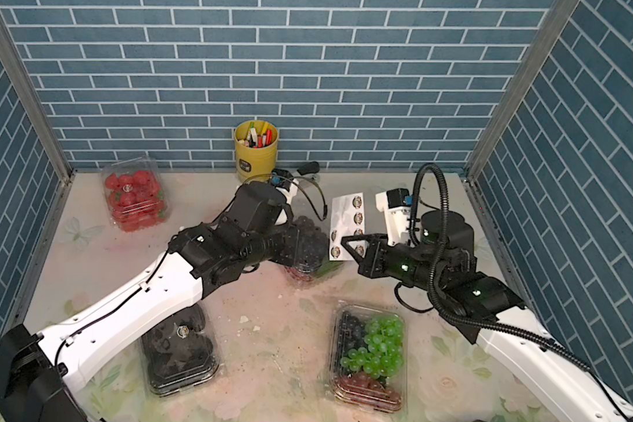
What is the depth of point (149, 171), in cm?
113.2
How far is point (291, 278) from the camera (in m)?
1.005
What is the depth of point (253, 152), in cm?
111.3
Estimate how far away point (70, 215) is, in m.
1.135
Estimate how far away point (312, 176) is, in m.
1.199
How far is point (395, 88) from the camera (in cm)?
106.7
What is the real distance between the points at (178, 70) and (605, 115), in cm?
88.5
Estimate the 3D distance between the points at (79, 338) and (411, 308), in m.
0.471
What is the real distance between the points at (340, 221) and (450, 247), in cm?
23.9
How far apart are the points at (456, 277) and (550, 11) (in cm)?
70.5
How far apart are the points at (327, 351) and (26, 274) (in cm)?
75.8
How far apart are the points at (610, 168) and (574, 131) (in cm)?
13.0
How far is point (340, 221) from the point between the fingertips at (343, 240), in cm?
3.6
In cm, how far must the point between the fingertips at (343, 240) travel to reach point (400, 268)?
13.5
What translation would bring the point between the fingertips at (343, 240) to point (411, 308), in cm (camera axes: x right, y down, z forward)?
7.8, 9.5, -12.1
